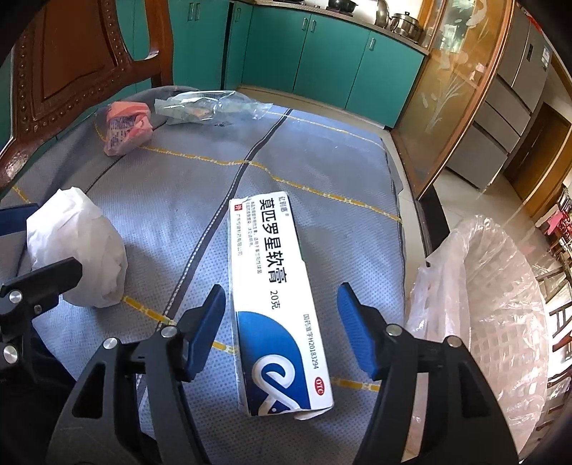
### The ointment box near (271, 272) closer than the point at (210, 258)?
Yes.

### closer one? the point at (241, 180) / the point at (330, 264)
point at (330, 264)

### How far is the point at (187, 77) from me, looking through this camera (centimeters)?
82.8

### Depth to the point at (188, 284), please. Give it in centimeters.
12.6

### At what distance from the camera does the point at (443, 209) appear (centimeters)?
104.0

